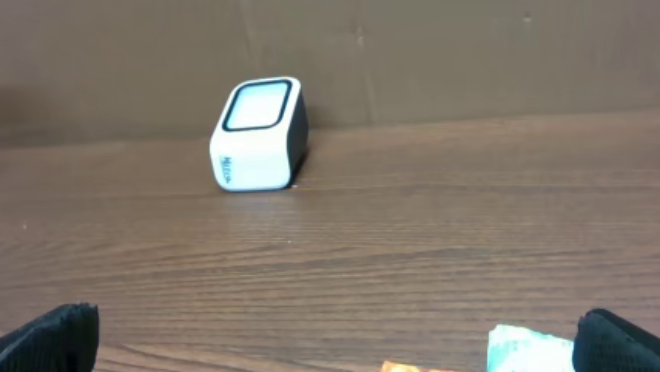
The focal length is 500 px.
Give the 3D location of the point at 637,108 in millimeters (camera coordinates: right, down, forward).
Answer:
(348, -87, 551)

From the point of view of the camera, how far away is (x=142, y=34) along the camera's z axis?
2.254 ft

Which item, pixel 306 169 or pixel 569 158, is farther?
pixel 306 169

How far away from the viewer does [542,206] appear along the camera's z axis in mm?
434

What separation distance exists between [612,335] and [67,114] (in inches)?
34.44

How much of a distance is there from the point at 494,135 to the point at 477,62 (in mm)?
89

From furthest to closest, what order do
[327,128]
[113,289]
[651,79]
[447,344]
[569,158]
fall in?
[327,128], [651,79], [569,158], [113,289], [447,344]

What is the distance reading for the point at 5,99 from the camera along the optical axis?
0.83m

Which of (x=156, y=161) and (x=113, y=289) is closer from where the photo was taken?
(x=113, y=289)

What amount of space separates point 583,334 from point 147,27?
2.304 feet

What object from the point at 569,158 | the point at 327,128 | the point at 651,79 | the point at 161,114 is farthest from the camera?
the point at 161,114

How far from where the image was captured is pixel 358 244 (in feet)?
1.43

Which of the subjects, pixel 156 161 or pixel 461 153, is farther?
pixel 156 161

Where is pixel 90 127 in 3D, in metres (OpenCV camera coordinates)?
(-0.386, -0.095, 0.805)

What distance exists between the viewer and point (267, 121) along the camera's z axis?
21.37 inches

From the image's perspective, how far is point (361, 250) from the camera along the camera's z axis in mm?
428

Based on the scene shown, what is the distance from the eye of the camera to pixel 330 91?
2.133 feet

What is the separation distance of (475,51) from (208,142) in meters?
0.38

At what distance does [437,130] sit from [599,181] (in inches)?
8.03

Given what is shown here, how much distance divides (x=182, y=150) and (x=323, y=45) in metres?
0.25

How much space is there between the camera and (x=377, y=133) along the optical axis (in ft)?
2.06

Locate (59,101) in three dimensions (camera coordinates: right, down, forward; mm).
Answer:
(-434, -137, 797)

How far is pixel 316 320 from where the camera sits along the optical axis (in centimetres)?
36.7
